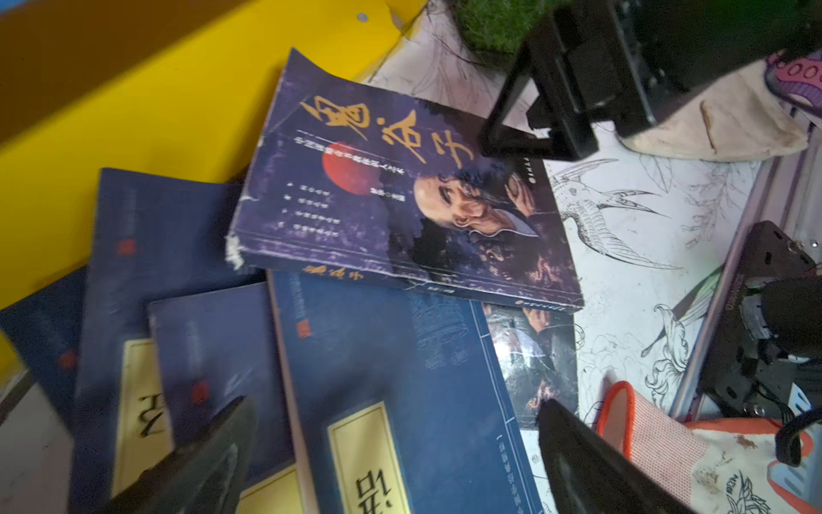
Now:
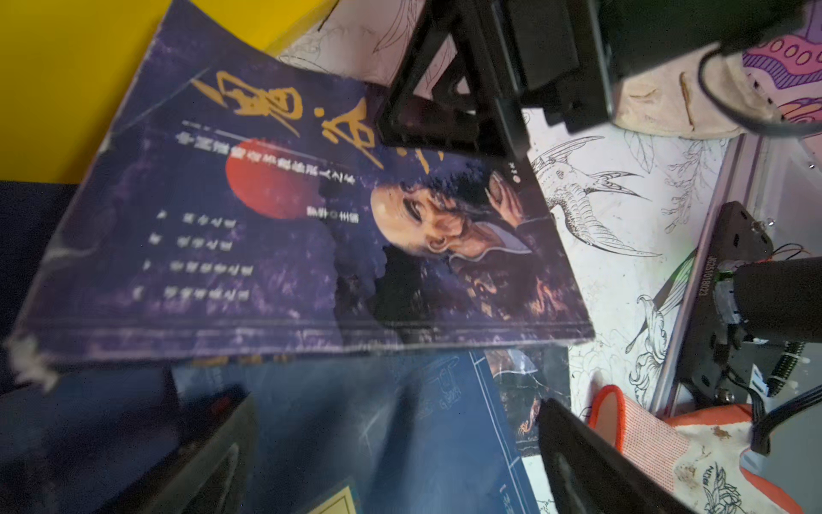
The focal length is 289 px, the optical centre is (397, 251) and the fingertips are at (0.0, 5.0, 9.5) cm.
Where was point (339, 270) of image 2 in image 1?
[391, 229]
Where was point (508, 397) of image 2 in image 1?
[517, 375]
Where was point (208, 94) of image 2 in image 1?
[311, 112]
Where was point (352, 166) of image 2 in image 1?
[403, 162]
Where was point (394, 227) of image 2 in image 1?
[429, 206]
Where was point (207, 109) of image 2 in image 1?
[310, 122]
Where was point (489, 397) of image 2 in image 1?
[491, 364]
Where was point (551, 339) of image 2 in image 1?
[544, 300]
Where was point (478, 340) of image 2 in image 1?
[485, 288]
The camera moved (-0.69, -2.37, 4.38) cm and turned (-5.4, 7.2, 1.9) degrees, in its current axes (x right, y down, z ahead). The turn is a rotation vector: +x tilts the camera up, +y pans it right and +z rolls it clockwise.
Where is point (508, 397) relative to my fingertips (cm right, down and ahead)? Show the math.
Match in image 1: (517, 375)
Lens distortion: small
With the camera's turn undone = (517, 375) rotated by (5.4, -7.2, -1.9) degrees = (476, 336)
Shift in y = 336 - 397 = -61 px
Pixels from centre = 336 - 251 = 85 px
Depth = (focal length · move down - pixels from centre · move ahead) / shift = (289 · (-2.37) - 85 · 4.38) / (-61) = (-684.93 - 372.3) / (-61) = -1057.23 / (-61) = 17.3 cm
Right of the camera ≈ 6.7 cm
Down from the camera ≈ 8.3 cm
From the fingertips = (right, down, depth) - fingertips = (6.7, 8.3, 17.3) - (0.0, 5.0, 9.5) = (6.7, 3.3, 7.8) cm
Between the fingers? no
